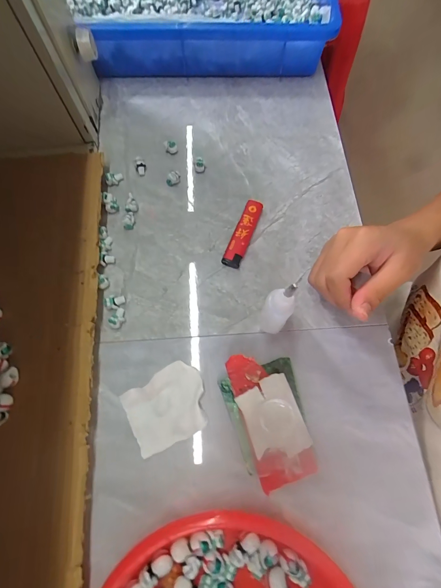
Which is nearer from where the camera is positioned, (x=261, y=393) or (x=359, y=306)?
(x=359, y=306)

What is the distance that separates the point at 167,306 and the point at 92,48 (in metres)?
0.27

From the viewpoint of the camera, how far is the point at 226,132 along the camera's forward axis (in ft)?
1.16

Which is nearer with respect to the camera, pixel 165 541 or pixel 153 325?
pixel 165 541

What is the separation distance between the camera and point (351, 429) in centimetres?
24.5

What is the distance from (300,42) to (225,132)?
0.14 m

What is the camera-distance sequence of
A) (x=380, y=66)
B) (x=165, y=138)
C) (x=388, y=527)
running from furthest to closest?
1. (x=380, y=66)
2. (x=165, y=138)
3. (x=388, y=527)

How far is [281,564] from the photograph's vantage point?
0.681ft

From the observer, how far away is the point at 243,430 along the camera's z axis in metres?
0.24

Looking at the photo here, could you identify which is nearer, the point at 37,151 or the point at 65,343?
the point at 65,343

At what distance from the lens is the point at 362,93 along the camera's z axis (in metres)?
1.21

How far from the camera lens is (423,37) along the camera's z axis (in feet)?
3.82

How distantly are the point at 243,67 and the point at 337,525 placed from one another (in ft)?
1.65

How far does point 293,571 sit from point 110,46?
54.6 cm

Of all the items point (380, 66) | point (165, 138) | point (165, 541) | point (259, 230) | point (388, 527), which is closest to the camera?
point (165, 541)

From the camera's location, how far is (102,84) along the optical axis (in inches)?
14.78

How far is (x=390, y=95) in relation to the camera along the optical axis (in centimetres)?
127.7

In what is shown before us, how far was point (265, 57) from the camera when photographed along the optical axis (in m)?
0.36

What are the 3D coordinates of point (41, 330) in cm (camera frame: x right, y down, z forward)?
(-16.3, 3.3, 26.3)

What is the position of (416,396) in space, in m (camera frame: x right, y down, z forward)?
(0.203, 0.106, 0.298)

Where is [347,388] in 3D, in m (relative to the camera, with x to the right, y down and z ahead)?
(0.113, 0.084, 0.256)

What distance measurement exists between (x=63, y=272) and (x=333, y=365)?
10.74 inches

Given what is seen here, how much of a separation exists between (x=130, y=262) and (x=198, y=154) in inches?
5.96
